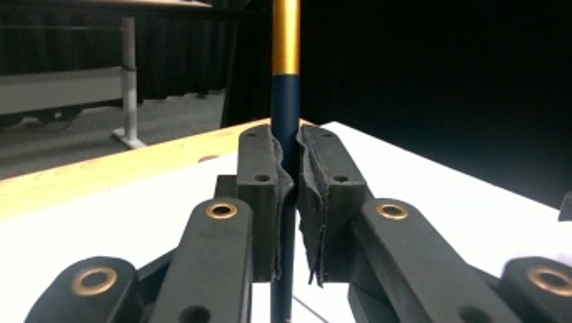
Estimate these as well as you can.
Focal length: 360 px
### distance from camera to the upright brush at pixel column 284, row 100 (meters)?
0.109 m

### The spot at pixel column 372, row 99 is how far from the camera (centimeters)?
109.5 cm

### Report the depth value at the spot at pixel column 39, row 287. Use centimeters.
22.4 cm

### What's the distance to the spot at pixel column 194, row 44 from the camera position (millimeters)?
2365 mm

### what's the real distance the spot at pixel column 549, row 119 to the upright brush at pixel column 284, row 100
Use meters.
0.854 m

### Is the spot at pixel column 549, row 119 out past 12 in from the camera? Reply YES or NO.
YES

